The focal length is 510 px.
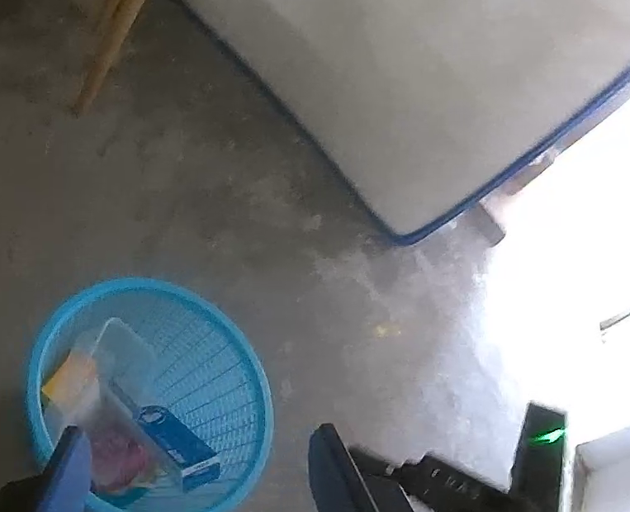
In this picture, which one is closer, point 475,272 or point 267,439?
point 267,439

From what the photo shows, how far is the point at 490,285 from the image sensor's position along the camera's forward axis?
5.102 feet

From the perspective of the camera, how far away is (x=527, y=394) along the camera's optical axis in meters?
1.393

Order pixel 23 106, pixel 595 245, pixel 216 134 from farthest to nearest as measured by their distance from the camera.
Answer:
pixel 595 245 > pixel 216 134 > pixel 23 106

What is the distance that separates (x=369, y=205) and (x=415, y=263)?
0.190 meters

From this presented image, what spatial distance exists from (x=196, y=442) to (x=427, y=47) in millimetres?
951

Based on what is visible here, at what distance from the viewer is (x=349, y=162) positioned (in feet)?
4.128

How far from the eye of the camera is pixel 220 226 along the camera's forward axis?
0.924 metres

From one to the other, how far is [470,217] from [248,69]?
2.930 ft

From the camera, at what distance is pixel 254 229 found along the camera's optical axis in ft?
3.201

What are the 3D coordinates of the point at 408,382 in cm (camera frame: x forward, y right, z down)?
(104.5, 20.4, 26.1)

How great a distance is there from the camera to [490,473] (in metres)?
1.094

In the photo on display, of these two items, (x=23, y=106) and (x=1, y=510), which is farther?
(x=23, y=106)

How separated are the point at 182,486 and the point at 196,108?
83.9 centimetres

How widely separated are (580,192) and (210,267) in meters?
1.980

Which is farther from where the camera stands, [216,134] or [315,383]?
[216,134]

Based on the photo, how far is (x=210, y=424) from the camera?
547mm

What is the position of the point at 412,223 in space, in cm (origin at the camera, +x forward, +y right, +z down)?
(124.2, 24.2, -8.2)

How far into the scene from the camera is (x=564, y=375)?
5.434 ft

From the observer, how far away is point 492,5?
95.4 centimetres

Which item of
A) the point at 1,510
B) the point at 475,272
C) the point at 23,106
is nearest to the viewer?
the point at 1,510

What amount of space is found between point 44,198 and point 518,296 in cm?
150.1

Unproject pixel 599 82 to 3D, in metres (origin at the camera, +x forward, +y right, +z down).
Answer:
(0.916, 0.622, -0.375)
